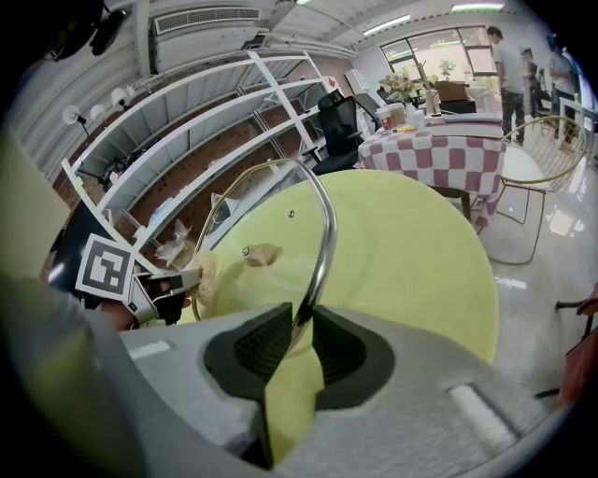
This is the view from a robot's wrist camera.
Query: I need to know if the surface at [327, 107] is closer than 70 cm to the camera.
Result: No
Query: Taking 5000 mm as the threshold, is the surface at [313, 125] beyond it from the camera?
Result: No
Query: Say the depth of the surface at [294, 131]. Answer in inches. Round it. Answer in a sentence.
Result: The depth of the surface at [294, 131] is 82 in.
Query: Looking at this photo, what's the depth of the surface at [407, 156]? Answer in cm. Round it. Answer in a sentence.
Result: The camera is separated from the surface at [407, 156] by 47 cm.
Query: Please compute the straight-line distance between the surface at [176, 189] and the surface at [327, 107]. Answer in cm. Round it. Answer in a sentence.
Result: Going straight from the surface at [176, 189] to the surface at [327, 107] covers 196 cm.
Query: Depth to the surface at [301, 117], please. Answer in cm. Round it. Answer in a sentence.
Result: The surface at [301, 117] sits 141 cm from the camera.
